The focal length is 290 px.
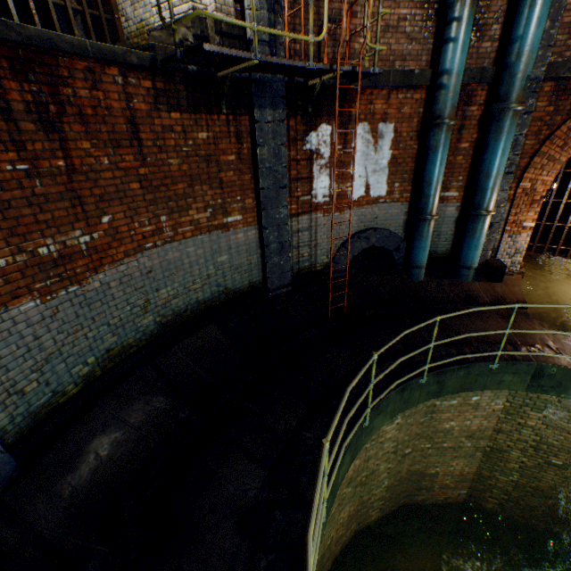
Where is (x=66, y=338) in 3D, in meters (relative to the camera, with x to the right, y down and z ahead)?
(-2.86, 0.69, 3.73)

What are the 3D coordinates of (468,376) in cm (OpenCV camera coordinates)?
(338, 167, 526)

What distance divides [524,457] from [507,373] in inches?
109

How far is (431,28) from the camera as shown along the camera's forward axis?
5742mm

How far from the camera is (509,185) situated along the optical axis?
265 inches

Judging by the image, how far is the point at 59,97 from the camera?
3.24 metres

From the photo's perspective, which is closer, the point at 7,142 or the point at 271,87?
the point at 7,142

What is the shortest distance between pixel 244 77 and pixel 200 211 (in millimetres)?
2358

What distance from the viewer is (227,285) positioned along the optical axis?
19.8 ft

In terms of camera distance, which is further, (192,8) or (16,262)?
(192,8)

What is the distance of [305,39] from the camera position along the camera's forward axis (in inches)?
164

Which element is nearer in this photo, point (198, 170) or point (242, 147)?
point (198, 170)

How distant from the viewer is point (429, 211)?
6.78 meters

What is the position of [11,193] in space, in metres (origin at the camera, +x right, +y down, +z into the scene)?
(-2.89, -0.97, 3.01)

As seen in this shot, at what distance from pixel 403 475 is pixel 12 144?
9200mm

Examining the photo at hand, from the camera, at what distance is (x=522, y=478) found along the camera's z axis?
6.63 m

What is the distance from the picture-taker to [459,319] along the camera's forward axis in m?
6.38

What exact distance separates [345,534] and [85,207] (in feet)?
27.8

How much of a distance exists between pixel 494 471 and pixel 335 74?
922 cm

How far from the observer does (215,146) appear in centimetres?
497

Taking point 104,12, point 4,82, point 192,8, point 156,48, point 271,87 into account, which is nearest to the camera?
point 4,82

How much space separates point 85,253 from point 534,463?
31.6ft

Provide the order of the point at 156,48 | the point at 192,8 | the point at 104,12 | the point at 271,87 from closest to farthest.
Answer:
the point at 156,48, the point at 192,8, the point at 271,87, the point at 104,12
